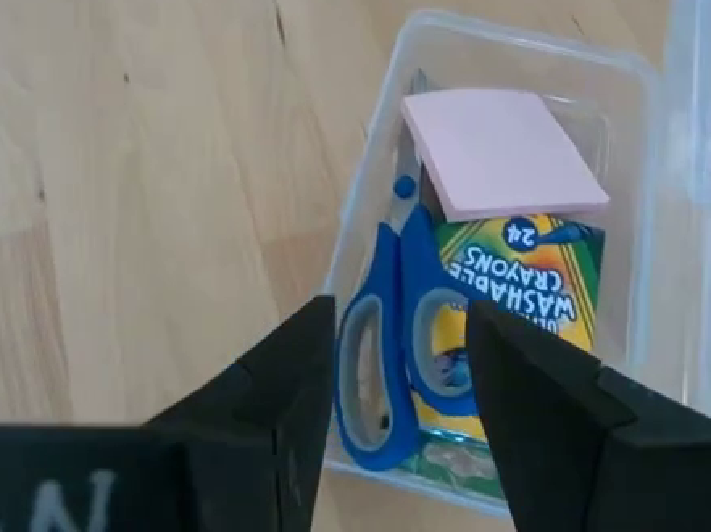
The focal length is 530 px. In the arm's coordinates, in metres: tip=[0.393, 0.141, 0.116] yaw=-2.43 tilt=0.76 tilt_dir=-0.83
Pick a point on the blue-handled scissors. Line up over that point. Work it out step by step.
Blue-handled scissors: at (381, 357)
Going straight down, the gripper lands at: (386, 389)
Gap right in the picture ≈ -0.002 m
Gap up in the picture ≈ 0.012 m
Picture right, in the arm's axes = (cos(yaw), sin(yaw)) = (cos(-2.43), sin(-2.43)) = (-0.757, -0.653)
Picture up, in the arm's axes = (-sin(yaw), cos(yaw)) = (0.653, -0.757)
Move = gap right · picture right + gap up · picture up = -0.002 · (-0.757, -0.653) + 0.012 · (0.653, -0.757) = (0.009, -0.008) m
Target = tip + move = (0.393, 0.141) + (0.009, -0.008) = (0.402, 0.133) m
Distance to move = √(0.009² + (-0.008)²) = 0.012 m
Already lined up (within 0.02 m)? 0.012 < 0.02, so yes
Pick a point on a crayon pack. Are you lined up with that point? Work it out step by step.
Crayon pack: at (518, 292)
Going straight down, the gripper lands at: (386, 389)
Gap right in the picture ≈ 0.053 m
Gap up in the picture ≈ 0.038 m
Picture right, in the arm's axes = (cos(yaw), sin(yaw)) = (cos(-2.43), sin(-2.43)) = (-0.757, -0.653)
Picture up, in the arm's axes = (-sin(yaw), cos(yaw)) = (0.653, -0.757)
Move = gap right · picture right + gap up · picture up = 0.053 · (-0.757, -0.653) + 0.038 · (0.653, -0.757) = (-0.015, -0.063) m
Target = tip + move = (0.393, 0.141) + (-0.015, -0.063) = (0.378, 0.078) m
Distance to move = √((-0.015)² + (-0.063)²) = 0.065 m
Lined up (within 0.02 m)? 0.065 ≥ 0.02, so no
